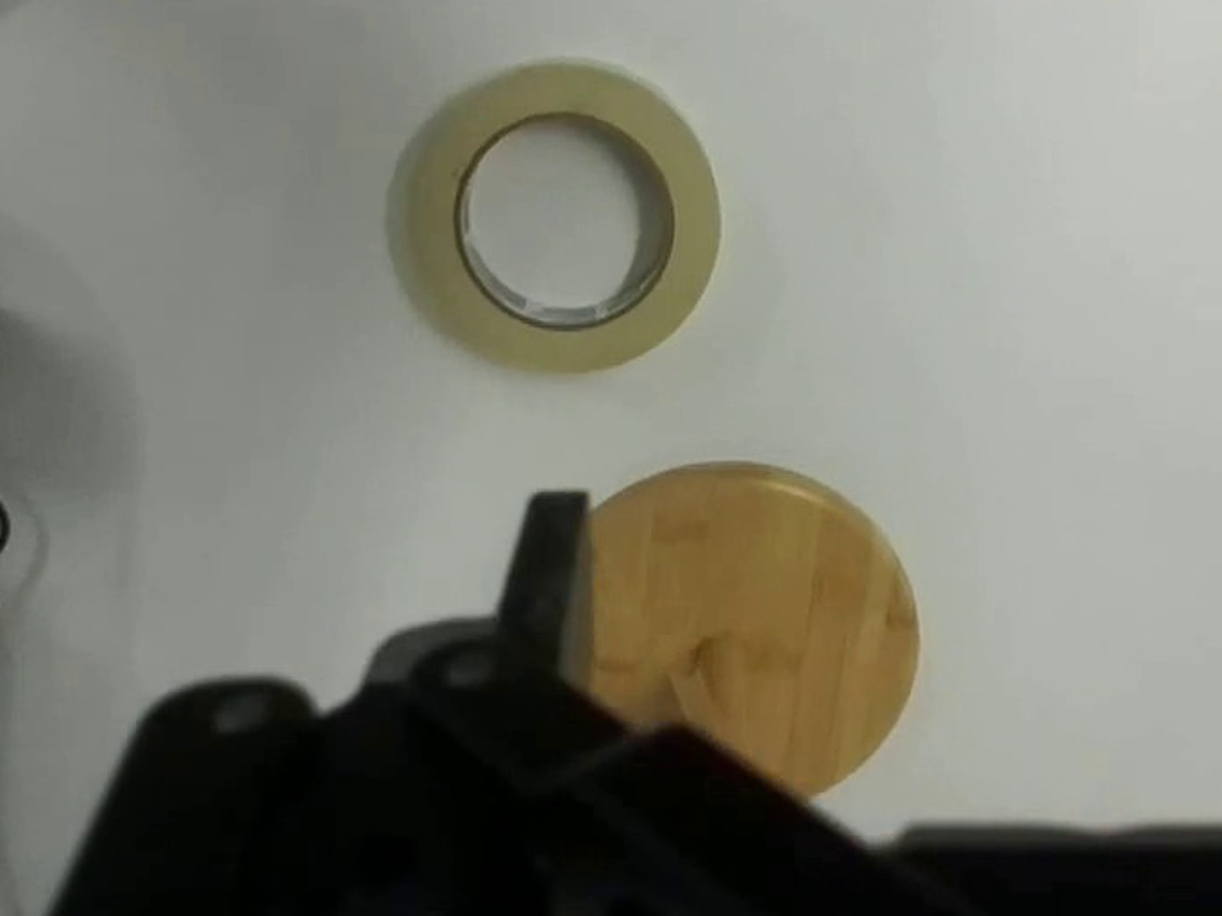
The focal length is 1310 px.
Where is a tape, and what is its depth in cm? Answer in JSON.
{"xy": [548, 339], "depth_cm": 51.3}
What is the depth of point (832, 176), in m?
0.502
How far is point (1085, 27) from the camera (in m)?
0.485
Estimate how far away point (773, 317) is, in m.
0.519
